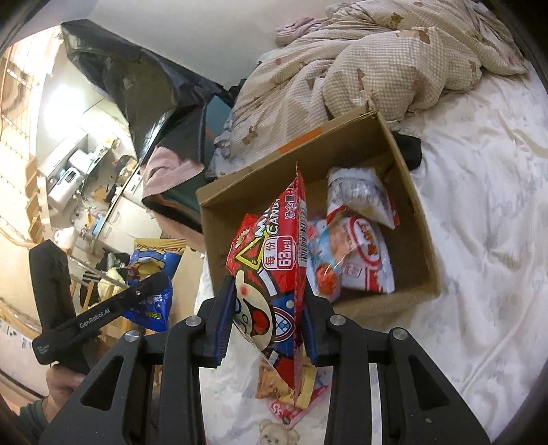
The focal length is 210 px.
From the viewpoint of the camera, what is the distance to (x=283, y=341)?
0.289 ft

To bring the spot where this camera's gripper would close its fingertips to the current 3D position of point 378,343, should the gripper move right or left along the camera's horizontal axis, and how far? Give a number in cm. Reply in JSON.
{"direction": "right", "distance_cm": 4.3}

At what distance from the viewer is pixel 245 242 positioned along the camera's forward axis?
0.11 metres

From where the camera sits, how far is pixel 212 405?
0.29 meters

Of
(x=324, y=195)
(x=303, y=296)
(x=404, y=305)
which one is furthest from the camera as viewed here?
(x=324, y=195)

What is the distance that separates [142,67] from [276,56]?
0.66 metres

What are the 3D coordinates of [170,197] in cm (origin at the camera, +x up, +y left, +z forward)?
(9.4, 29.6, 61.0)

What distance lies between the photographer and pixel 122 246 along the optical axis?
2.14 m

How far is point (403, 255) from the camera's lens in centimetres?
21.8

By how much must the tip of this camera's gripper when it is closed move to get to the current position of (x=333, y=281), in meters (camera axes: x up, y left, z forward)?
(-0.023, -0.073, 0.089)

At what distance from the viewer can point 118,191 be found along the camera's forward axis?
237.1 cm

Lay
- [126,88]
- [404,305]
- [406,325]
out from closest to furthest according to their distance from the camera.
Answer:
[404,305]
[406,325]
[126,88]

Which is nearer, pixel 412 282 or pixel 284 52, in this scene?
pixel 412 282

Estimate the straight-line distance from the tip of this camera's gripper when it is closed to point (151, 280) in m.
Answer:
0.14

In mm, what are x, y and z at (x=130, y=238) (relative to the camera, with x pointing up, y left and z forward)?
(-139, 1685, 2256)

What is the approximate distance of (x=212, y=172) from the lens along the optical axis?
76.3 centimetres

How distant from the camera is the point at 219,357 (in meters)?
0.07

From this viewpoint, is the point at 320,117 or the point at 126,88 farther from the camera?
the point at 126,88

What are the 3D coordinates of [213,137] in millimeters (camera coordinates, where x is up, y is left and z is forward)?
(421, 241, 899)

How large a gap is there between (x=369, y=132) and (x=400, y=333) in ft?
0.69

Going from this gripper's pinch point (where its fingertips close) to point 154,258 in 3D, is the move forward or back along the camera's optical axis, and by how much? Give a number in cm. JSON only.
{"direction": "forward", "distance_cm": 7.6}

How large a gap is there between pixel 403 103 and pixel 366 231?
27.4 cm

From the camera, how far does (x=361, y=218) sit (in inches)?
9.05

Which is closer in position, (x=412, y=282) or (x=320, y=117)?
(x=412, y=282)

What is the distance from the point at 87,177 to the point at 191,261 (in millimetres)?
2210

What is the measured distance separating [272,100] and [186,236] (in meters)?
0.56

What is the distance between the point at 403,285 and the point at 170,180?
62.4 cm
